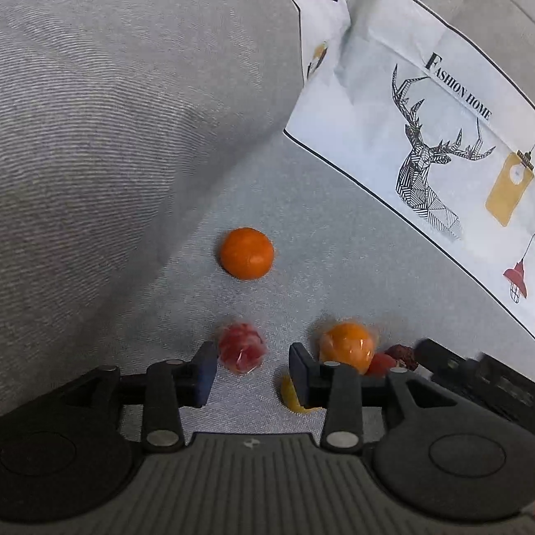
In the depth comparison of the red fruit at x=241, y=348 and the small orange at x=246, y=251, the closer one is the red fruit.
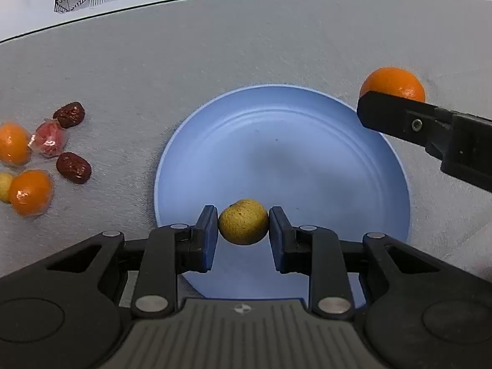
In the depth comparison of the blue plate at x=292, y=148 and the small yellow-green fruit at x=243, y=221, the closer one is the small yellow-green fruit.
